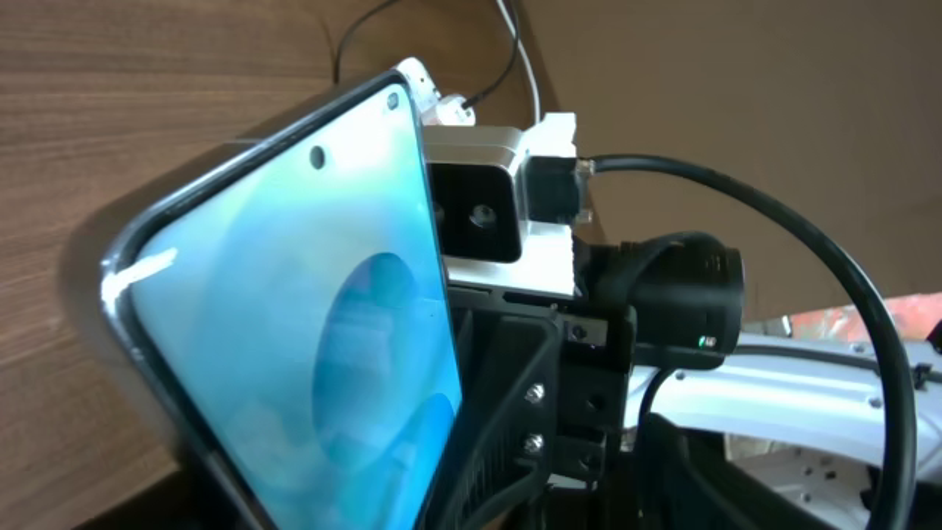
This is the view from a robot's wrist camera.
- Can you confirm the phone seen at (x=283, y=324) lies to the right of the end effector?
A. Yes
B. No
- B. No
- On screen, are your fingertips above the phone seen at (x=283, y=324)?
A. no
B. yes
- A. no
